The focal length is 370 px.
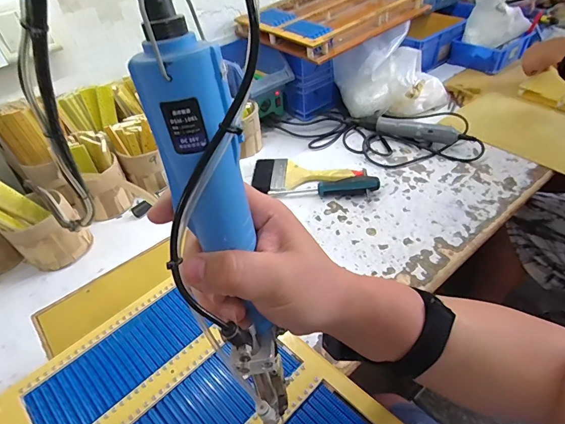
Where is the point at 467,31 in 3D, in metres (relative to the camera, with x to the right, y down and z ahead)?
(0.549, -0.534, 1.115)

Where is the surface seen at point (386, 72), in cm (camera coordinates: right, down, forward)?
(22.8, -30.6, 82.7)

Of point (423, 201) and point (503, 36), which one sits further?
point (503, 36)

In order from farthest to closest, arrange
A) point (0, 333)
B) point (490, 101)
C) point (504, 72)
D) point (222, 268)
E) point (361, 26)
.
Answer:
point (504, 72) > point (490, 101) > point (361, 26) > point (0, 333) > point (222, 268)

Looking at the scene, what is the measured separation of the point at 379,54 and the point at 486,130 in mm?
386

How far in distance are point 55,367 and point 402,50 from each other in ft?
2.85

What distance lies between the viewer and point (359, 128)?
0.87 m

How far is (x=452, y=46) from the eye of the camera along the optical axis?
113.7 centimetres

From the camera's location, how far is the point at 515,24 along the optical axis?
1.14 meters

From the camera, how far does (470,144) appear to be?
30.98 inches

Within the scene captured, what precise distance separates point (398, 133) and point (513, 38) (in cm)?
66.1

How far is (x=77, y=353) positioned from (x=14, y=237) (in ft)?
0.73

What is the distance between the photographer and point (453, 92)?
100.8 centimetres

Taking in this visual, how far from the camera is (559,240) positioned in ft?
2.88

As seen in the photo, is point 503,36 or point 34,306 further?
point 503,36

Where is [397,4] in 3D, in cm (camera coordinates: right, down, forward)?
(28.1, -50.3, 92.1)

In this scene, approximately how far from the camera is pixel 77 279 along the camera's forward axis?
1.976ft

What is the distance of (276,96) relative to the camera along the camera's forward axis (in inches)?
36.20

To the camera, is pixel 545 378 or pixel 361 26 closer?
pixel 545 378

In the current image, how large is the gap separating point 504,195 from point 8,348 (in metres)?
0.83

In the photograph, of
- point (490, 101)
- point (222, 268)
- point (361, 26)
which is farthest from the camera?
point (490, 101)

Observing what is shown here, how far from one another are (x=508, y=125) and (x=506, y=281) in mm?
617

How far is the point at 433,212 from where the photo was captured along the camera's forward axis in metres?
0.65
